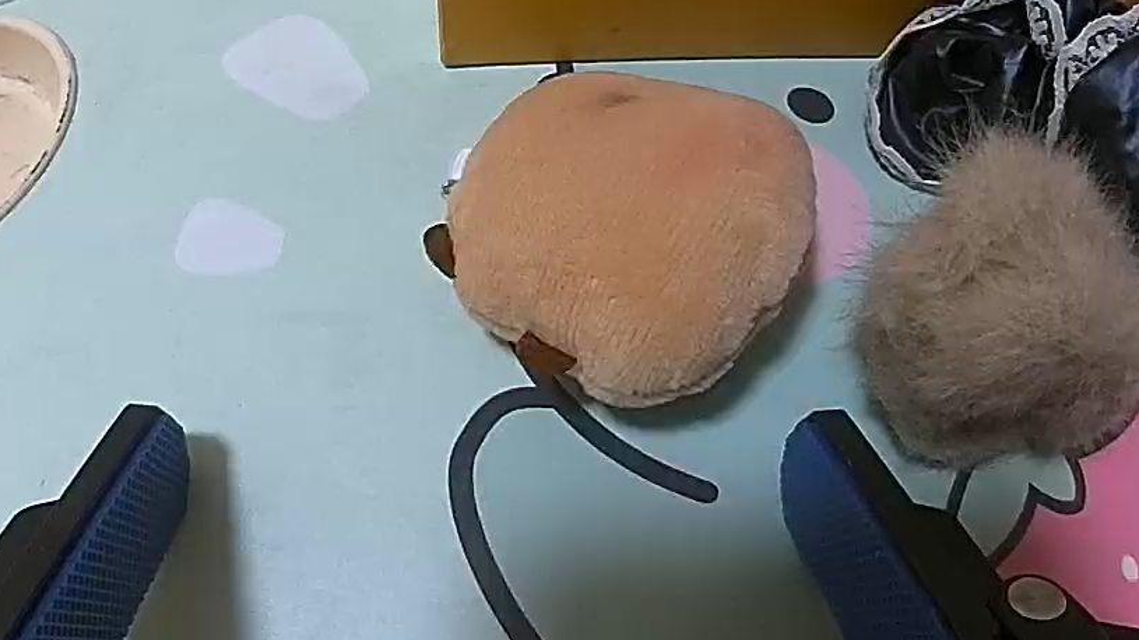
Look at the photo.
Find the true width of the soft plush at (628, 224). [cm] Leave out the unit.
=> 4.8
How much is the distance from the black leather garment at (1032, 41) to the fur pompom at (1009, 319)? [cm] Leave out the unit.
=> 7.1
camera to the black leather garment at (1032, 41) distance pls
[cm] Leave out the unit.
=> 13.1
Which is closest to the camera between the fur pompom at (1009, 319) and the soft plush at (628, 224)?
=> fur pompom
